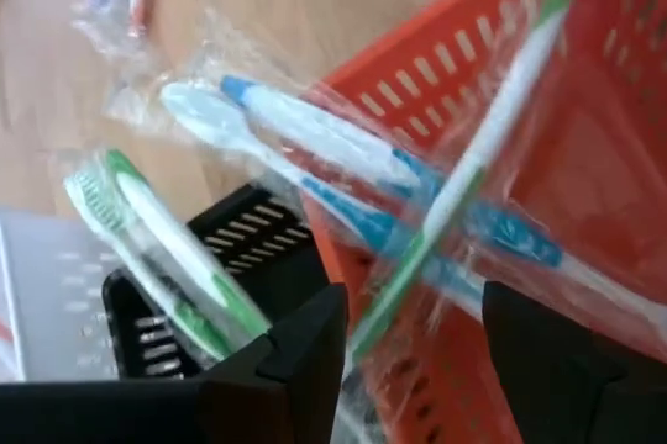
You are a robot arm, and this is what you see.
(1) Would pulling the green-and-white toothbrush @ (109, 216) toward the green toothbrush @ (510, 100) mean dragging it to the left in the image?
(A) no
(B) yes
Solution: A
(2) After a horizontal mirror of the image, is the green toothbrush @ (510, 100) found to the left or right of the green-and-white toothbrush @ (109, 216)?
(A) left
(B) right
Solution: A
